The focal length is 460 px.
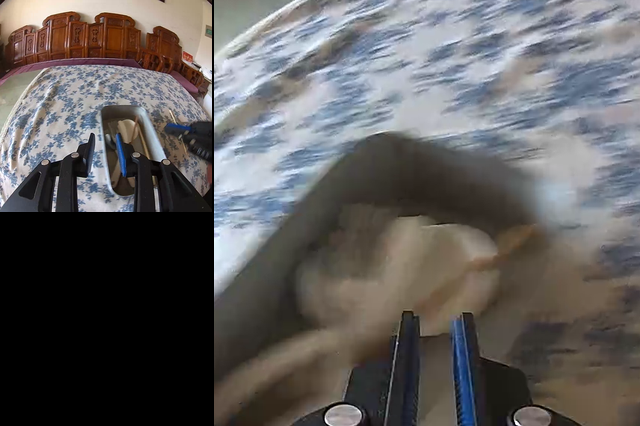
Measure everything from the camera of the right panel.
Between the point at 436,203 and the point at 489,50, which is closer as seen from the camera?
the point at 436,203

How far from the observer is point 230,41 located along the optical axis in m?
0.541

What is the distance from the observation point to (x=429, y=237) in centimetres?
22.6

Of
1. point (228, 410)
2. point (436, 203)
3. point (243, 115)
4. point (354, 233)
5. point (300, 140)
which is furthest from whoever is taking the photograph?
point (243, 115)

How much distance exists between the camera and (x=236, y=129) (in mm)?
383

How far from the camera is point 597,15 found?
1.426 feet

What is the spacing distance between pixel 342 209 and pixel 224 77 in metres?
0.317

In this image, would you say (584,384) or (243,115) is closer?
(584,384)

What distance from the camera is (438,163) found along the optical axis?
24.6 centimetres

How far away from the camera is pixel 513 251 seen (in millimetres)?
243

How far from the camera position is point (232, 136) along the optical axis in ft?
1.235

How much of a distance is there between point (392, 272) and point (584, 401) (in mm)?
109

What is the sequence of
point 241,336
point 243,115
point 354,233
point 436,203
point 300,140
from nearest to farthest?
point 241,336, point 354,233, point 436,203, point 300,140, point 243,115

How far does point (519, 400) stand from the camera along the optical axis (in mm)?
90

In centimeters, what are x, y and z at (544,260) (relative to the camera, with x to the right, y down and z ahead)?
(6.3, 2.5, 24.1)

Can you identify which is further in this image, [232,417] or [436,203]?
[436,203]

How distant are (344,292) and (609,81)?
274mm

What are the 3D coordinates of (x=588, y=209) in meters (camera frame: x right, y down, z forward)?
(0.095, -0.002, 0.262)

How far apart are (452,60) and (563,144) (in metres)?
0.149

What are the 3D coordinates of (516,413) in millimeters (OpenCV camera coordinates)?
(17, 38, 80)

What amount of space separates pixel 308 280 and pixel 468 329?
13.9cm

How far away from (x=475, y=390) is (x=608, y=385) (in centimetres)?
13.3

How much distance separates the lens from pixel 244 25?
570mm
